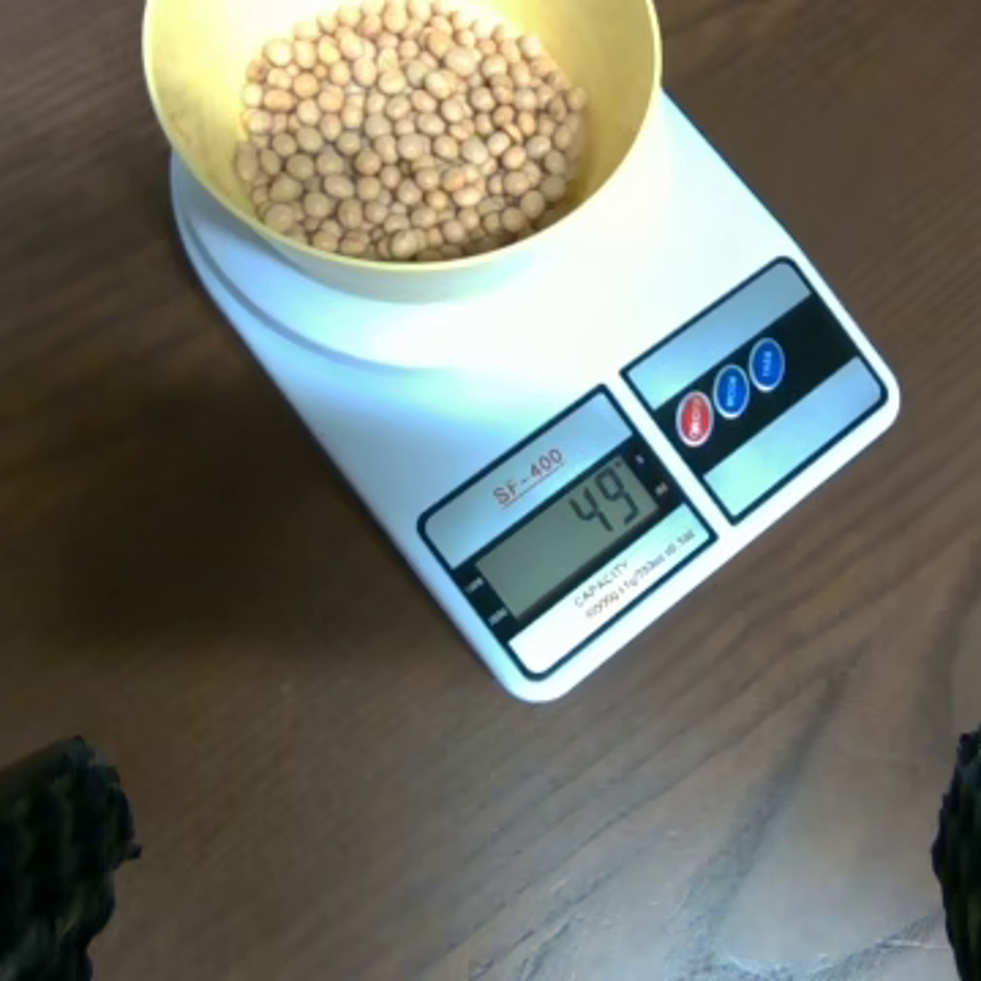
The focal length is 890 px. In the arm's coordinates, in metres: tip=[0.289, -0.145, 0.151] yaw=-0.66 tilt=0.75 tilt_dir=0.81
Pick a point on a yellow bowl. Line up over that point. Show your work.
Yellow bowl: pixel (186, 80)
Where the gripper would land: (482, 772)
Gap right in the picture ≈ -0.076 m
Gap up in the picture ≈ 0.152 m
Picture right, in the arm's axes = (cos(yaw), sin(yaw)) = (cos(-0.66), sin(-0.66)) = (0.790, -0.613)
Picture up, in the arm's axes = (-sin(yaw), cos(yaw)) = (0.613, 0.790)
Move = gap right × picture right + gap up × picture up = -0.076 × (0.790, -0.613) + 0.152 × (0.613, 0.790) = (0.033, 0.167) m
Goal = tip + move = (0.289, -0.145) + (0.033, 0.167) = (0.322, 0.022) m
Distance to move = √(0.033² + 0.167²) = 0.170 m
Lined up to begin with (within 0.02 m)? 0.170 ≥ 0.02, so no
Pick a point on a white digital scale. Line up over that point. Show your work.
White digital scale: pixel (584, 421)
Where the gripper would land: (482, 772)
Gap right in the picture ≈ 0.025 m
Gap up in the picture ≈ 0.095 m
Picture right, in the arm's axes = (cos(yaw), sin(yaw)) = (cos(-0.66), sin(-0.66)) = (0.790, -0.613)
Picture up, in the arm's axes = (-sin(yaw), cos(yaw)) = (0.613, 0.790)
Move = gap right × picture right + gap up × picture up = 0.025 × (0.790, -0.613) + 0.095 × (0.613, 0.790) = (0.078, 0.060) m
Goal = tip + move = (0.289, -0.145) + (0.078, 0.060) = (0.367, -0.085) m
Distance to move = √(0.078² + 0.060²) = 0.098 m
Lined up to begin with (within 0.02 m)? 0.098 ≥ 0.02, so no
